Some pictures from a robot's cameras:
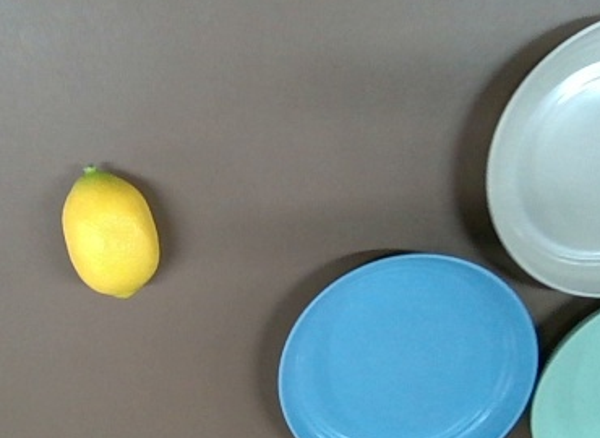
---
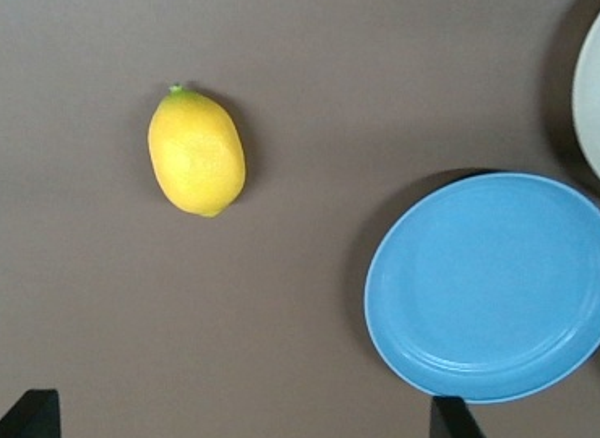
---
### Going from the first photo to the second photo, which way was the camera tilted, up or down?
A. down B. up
A

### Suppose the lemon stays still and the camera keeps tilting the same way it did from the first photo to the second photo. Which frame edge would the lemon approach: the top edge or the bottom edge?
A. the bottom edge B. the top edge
B

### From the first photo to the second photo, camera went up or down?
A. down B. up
A

